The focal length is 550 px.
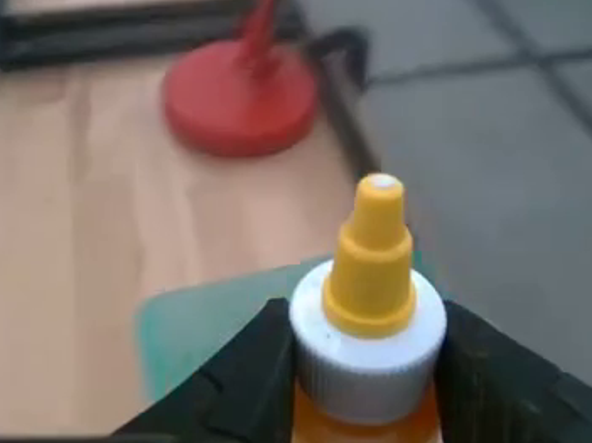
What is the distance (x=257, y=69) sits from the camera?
0.507 m

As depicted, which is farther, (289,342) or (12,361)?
(12,361)

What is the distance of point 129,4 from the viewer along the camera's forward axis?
60.9 cm

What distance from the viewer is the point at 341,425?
91 mm

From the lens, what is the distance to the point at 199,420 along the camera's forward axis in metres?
0.061

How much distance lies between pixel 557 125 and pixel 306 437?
2.035 meters

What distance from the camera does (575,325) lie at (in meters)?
1.377

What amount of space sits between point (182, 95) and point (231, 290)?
0.780 ft

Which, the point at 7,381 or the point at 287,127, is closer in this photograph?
the point at 7,381

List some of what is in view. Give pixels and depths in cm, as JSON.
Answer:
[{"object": "white collar", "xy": [368, 376], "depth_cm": 8.4}]

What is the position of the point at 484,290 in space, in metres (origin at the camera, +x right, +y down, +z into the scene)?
(0.498, 0.183, 1.435)

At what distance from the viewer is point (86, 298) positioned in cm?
39.8

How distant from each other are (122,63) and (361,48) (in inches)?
9.82

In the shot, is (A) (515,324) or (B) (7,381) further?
(A) (515,324)

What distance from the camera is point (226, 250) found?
17.03 inches

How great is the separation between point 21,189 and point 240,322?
0.800 feet

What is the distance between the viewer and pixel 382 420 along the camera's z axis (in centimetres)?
9.0

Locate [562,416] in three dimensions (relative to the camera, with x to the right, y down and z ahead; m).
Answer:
(0.031, 0.022, 0.062)
